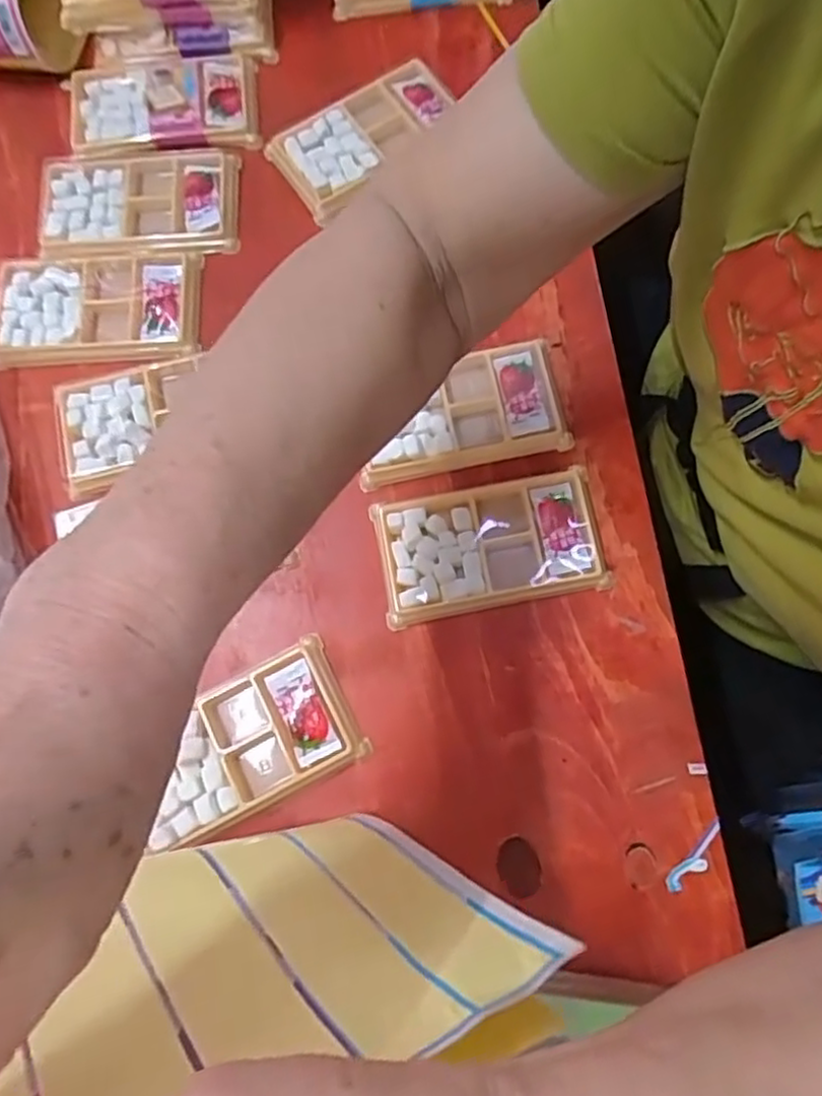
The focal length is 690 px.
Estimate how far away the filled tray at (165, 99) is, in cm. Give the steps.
Edge pixels: (70, 107), (257, 100)
Physical size ~ 13.7 cm
Size in pixels = sqrt((257 - 70)**2 + (107 - 100)**2) = 187 px
Depth = focal length * physical size / size in pixels = 690 * 13.7 / 187 = 50.6 cm
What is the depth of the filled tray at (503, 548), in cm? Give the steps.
Edge pixels: (383, 569), (596, 527)
Physical size ~ 13.5 cm
Size in pixels = sqrt((596 - 383)**2 + (569 - 527)**2) = 217 px
Depth = focal length * physical size / size in pixels = 690 * 13.5 / 217 = 42.9 cm
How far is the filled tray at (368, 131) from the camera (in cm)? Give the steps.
Edge pixels: (290, 185), (427, 65)
Physical size ~ 13.2 cm
Size in pixels = sqrt((427 - 290)**2 + (185 - 65)**2) = 182 px
Depth = focal length * physical size / size in pixels = 690 * 13.2 / 182 = 50.0 cm
